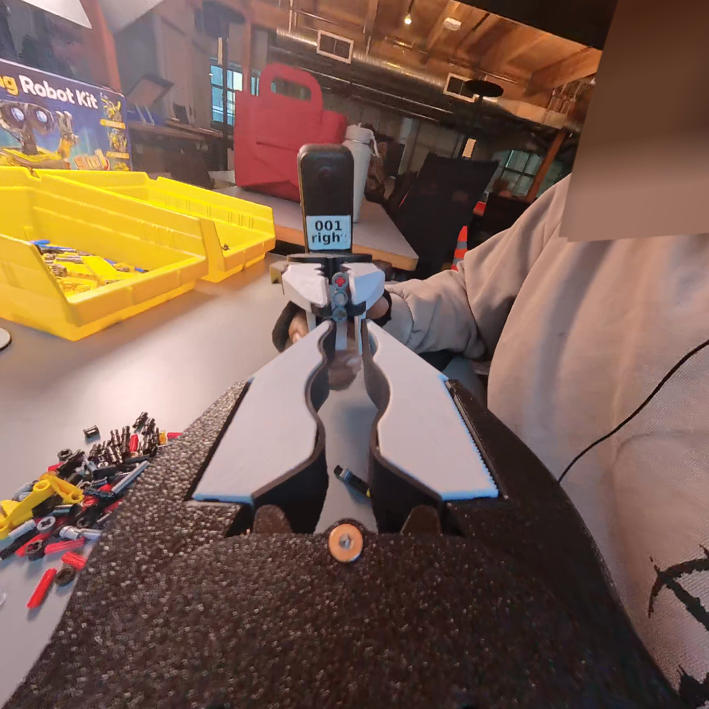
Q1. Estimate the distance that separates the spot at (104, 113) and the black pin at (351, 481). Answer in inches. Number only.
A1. 28.3

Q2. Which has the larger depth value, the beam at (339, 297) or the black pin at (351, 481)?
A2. black pin

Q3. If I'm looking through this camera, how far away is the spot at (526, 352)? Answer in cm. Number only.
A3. 28.0

